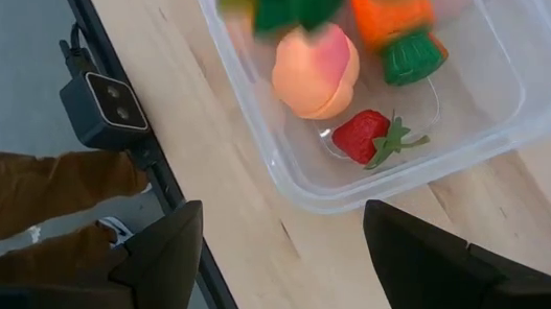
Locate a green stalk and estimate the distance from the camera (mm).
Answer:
(386,145), 201 mm

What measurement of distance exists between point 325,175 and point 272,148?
8.1 cm

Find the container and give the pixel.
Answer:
[510, 122]

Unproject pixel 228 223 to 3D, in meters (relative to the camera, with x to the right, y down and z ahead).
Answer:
(-0.034, 0.050, 0.242)

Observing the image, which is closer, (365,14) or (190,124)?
(365,14)

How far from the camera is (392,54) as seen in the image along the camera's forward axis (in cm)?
19.7

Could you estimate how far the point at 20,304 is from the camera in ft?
0.107

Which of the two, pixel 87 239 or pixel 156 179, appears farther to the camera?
pixel 87 239

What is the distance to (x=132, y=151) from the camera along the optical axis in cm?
26.0

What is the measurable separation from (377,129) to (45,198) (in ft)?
3.036

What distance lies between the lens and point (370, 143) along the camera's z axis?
202mm

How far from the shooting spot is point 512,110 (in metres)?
0.207

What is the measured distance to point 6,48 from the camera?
1.351 metres

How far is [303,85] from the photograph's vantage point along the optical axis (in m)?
0.194

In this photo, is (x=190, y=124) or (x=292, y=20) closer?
(x=292, y=20)

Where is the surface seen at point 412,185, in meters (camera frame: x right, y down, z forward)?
(0.059, 0.013, 0.149)

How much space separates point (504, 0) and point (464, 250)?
0.205m

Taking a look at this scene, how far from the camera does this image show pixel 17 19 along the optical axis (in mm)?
1348

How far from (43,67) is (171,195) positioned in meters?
1.393
